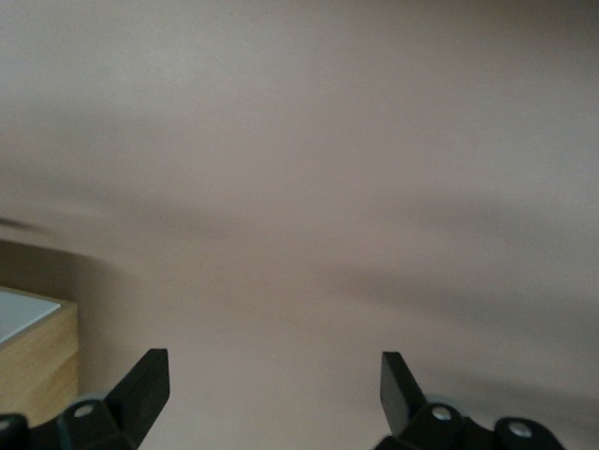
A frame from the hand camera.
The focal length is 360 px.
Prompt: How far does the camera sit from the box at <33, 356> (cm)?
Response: 42.6 cm

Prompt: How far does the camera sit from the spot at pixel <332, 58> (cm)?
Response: 36.3 cm

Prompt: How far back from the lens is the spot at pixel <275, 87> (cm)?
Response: 37.7 cm

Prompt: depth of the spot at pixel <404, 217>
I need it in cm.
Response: 39.8 cm

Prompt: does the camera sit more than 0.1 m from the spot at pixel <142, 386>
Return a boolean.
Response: True

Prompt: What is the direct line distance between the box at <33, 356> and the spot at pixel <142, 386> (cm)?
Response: 41.1 cm

